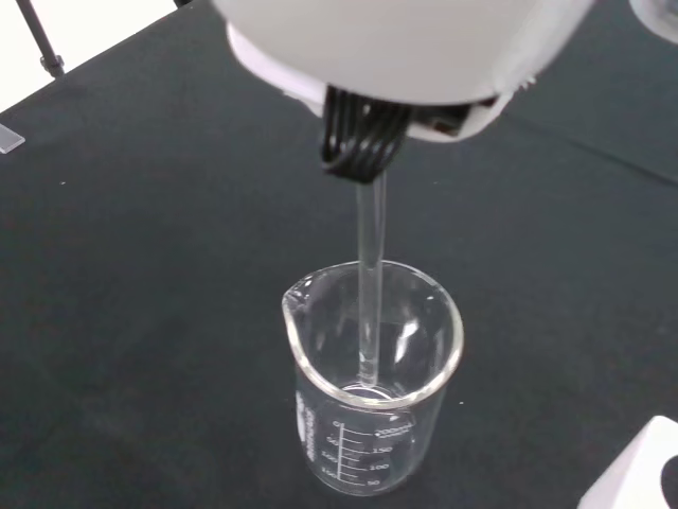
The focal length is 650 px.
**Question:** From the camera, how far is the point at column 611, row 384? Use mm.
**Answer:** 348

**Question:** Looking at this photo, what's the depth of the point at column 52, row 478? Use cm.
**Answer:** 31.0

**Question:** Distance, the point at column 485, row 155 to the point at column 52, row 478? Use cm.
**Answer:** 33.8

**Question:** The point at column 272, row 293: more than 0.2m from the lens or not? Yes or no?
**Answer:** yes

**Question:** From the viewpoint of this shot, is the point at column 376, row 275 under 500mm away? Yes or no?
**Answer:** yes

